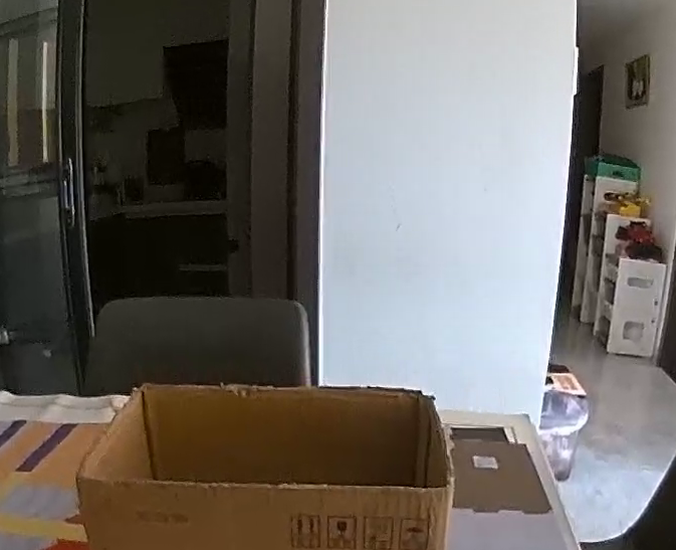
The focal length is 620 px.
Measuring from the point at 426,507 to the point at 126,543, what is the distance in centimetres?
18.8

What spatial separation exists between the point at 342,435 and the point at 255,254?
52.56 inches

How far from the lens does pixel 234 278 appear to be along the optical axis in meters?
1.88

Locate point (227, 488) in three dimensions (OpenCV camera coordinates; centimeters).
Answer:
(-6.4, 11.8, 33.1)

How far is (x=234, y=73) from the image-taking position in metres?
1.77

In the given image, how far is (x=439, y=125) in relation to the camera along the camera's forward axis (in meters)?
1.46

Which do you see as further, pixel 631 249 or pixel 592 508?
pixel 631 249

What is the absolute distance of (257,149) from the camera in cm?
172.7

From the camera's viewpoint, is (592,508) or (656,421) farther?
(656,421)

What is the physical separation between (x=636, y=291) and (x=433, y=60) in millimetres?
2552

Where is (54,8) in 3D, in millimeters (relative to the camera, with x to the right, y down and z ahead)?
(-840, -870, 1636)

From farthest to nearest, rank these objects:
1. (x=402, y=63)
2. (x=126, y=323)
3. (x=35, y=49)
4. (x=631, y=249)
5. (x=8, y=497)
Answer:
(x=631, y=249) → (x=35, y=49) → (x=402, y=63) → (x=126, y=323) → (x=8, y=497)

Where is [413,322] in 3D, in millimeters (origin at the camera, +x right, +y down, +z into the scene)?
(190, 118, 1561)

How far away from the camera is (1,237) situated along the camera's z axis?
1.82 m

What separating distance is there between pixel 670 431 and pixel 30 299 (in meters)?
2.63

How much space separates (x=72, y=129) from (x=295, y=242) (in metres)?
0.78

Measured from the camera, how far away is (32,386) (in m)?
1.92

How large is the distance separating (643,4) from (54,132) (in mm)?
3607

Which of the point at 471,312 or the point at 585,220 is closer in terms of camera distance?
the point at 471,312

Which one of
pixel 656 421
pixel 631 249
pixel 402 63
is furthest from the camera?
pixel 631 249

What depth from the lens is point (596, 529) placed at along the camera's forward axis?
1.70 metres

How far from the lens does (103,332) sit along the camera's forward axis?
97.6cm

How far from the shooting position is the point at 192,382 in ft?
3.09
